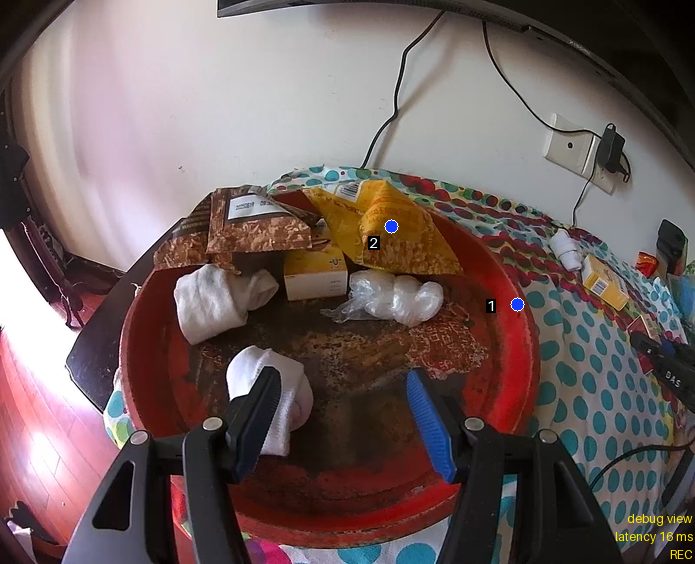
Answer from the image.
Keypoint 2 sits 17.0 cm from the camera.
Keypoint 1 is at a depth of 18.5 cm.
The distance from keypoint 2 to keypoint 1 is 12.3 cm.
